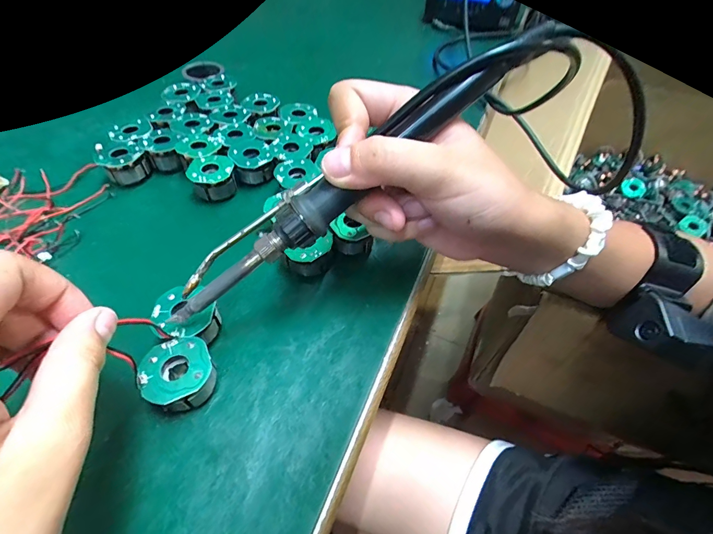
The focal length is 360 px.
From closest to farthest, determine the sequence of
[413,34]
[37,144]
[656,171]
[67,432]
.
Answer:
[67,432], [37,144], [413,34], [656,171]

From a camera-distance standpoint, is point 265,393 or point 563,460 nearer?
point 265,393

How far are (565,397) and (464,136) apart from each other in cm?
31.1

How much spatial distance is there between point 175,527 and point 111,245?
0.18m

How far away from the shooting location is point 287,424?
171 millimetres

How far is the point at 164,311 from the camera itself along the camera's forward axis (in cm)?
18.3

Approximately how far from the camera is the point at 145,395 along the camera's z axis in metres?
0.16

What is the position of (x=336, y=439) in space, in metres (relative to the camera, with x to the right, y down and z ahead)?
(-0.009, 0.080, 0.167)

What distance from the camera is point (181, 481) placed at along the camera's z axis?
0.16 metres

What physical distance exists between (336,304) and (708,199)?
0.63m

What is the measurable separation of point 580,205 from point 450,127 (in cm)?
9.9

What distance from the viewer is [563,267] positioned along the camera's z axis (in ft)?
0.67

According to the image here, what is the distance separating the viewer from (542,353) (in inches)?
12.46

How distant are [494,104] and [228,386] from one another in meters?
0.33

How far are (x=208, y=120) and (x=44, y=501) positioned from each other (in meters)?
0.27

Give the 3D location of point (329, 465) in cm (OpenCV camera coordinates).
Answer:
(-1.2, 8.9, 15.9)

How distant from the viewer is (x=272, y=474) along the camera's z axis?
0.16 metres

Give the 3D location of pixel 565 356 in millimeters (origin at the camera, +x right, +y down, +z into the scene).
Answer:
(179, 76, 306)

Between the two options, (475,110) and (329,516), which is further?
(475,110)

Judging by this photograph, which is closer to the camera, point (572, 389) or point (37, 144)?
point (37, 144)

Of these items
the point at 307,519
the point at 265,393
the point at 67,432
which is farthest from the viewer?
the point at 265,393

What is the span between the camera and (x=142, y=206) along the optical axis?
258 mm

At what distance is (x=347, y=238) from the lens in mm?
218
